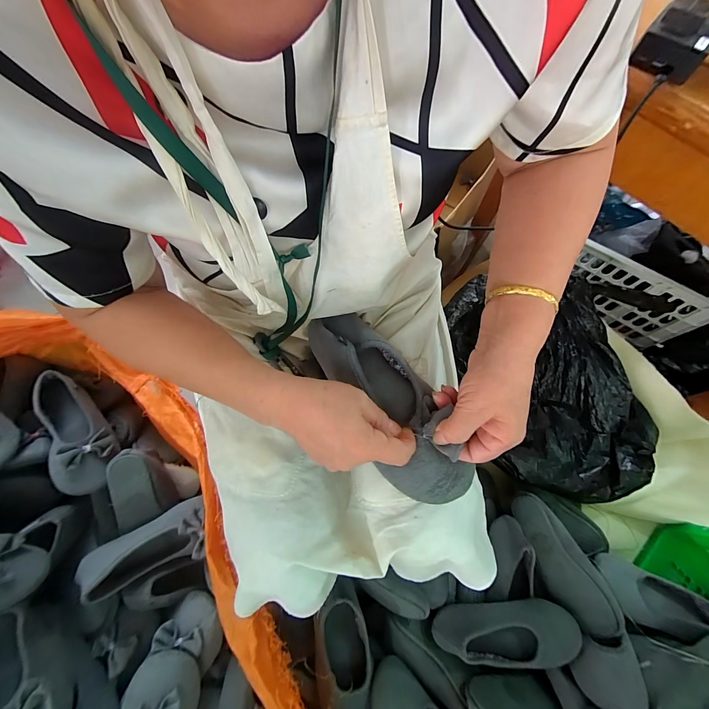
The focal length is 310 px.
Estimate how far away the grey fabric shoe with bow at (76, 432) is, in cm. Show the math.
Edges: (55, 370), (87, 495)
Real span parallel to the image plane ≈ 22.8 cm
Apparent span = √((87 - 55)² + (495 - 370)²) = 129 px
Depth = focal length · real span / apparent span = 310 · 22.8 / 129 = 54.8 cm
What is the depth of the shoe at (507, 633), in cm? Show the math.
Edges: (431, 634), (582, 634)
Real span parallel to the image plane ≈ 25.5 cm
Apparent span = 582 - 431 = 151 px
Depth = focal length · real span / apparent span = 310 · 25.5 / 151 = 52.4 cm
